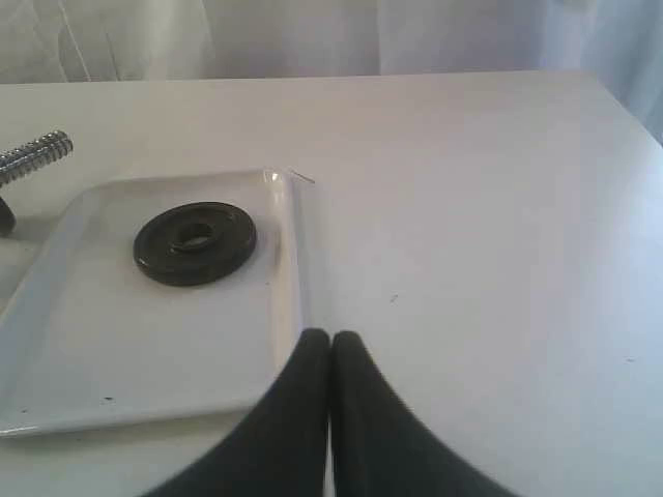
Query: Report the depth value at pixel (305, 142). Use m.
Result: 0.565 m.
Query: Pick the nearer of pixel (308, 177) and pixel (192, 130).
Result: Pixel (308, 177).
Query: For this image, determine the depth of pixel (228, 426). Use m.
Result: 0.291 m.
